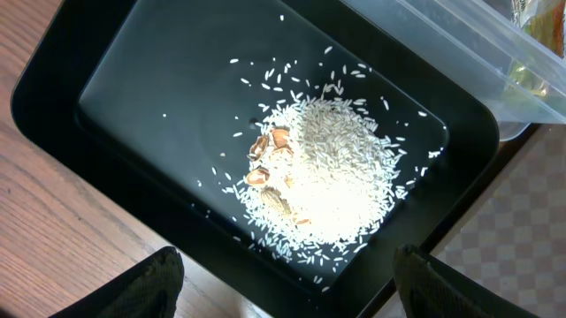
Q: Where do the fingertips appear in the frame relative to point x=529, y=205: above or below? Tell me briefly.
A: In the frame, the fingertips are below point x=529, y=205.
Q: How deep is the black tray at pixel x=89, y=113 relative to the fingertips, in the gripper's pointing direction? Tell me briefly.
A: The approach-axis offset between the TCP and the black tray at pixel x=89, y=113 is 14.7 centimetres.
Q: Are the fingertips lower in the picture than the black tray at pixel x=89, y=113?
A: Yes.
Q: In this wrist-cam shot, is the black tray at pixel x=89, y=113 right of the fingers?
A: no
